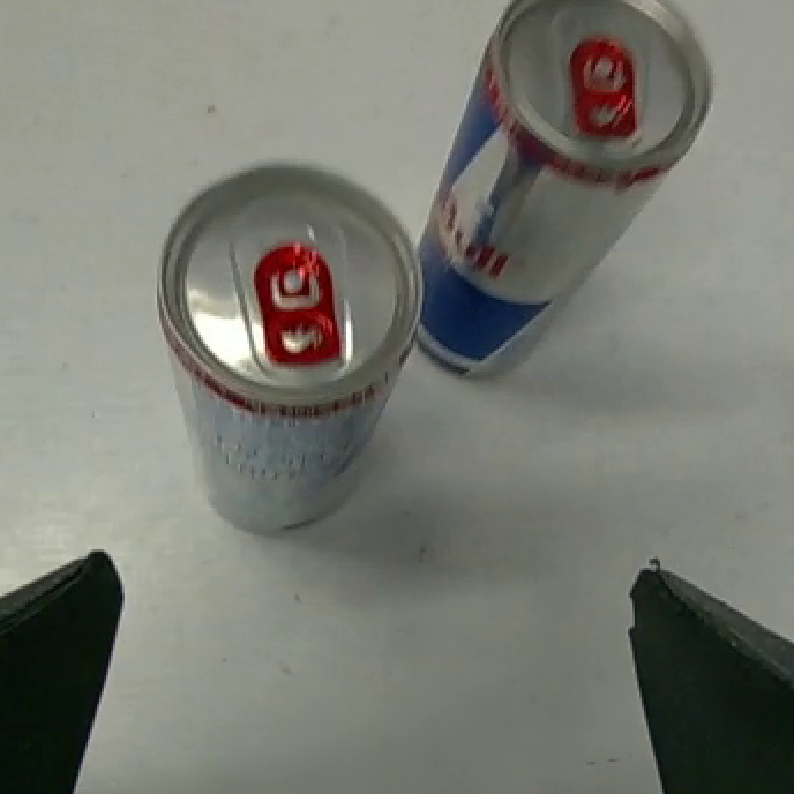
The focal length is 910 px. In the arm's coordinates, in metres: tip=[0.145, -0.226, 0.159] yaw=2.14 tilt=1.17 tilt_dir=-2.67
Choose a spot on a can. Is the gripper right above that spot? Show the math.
Can: at (587, 105)
Spot straight below the gripper: (289, 656)
Error right in the picture ≈ 0.047 m
Error up in the picture ≈ 0.111 m
Picture right, in the arm's axes = (cos(yaw), sin(yaw)) = (cos(2.14), sin(2.14)) = (-0.539, 0.842)
Picture up, in the arm's axes = (-sin(yaw), cos(yaw)) = (-0.842, -0.539)
Move = error right * picture right + error up * picture up = 0.047 * (-0.539, 0.842) + 0.111 * (-0.842, -0.539) = (-0.119, -0.020) m
New position = tip + move = (0.145, -0.226) + (-0.119, -0.020) = (0.026, -0.246) m
Length of the move = sqrt((-0.119)^2 + (-0.020)^2) = 0.121 m
Lined up (within 0.02 m)? 0.121 >= 0.02, so no
